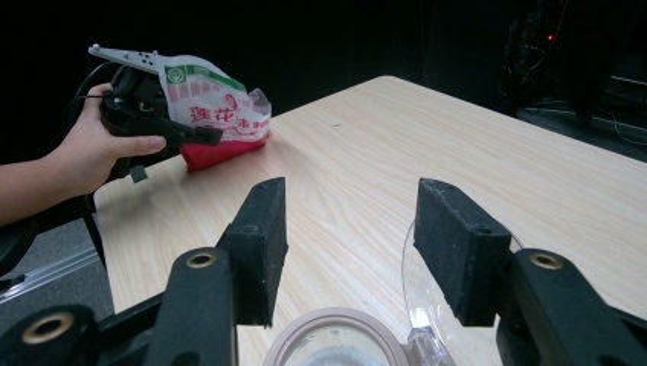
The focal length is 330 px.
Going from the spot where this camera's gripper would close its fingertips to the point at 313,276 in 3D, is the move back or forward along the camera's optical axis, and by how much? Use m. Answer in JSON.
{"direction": "forward", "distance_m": 0.219}

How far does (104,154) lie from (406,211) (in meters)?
0.346

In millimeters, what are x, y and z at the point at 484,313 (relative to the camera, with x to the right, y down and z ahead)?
(37, 30, 75)

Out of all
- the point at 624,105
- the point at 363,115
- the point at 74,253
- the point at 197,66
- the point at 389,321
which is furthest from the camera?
the point at 624,105

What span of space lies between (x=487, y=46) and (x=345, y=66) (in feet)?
2.044

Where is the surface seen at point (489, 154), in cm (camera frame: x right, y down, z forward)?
(23.2, -3.9, 46.2)

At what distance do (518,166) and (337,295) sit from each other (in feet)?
0.982

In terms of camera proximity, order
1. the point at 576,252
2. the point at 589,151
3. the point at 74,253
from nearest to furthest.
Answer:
1. the point at 576,252
2. the point at 589,151
3. the point at 74,253

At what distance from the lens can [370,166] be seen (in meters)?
0.466

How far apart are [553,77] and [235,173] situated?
6.160 ft

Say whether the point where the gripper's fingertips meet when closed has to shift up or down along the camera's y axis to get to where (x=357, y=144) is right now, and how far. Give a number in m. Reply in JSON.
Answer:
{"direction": "up", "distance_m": 0.066}

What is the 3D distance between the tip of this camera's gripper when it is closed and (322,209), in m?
0.296

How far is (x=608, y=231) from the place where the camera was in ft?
1.111

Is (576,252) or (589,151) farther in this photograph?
(589,151)

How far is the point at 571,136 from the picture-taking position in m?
1.547

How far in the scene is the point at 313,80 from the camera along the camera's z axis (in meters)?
1.481

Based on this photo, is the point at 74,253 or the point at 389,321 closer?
the point at 389,321

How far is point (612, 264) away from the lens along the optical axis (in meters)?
0.308

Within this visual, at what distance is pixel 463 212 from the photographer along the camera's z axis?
0.078 m

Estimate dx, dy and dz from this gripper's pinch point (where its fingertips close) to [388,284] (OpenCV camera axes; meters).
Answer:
(0.054, 0.091, 0.204)

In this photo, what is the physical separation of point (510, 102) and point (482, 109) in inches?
49.90

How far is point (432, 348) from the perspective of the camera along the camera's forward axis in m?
0.167

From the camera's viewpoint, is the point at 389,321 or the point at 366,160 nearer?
the point at 389,321

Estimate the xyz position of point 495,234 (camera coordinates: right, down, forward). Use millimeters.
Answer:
(36, 11, 70)

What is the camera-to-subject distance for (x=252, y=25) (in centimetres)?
118.3

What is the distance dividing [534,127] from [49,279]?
1505 millimetres

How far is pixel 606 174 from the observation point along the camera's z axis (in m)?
0.405
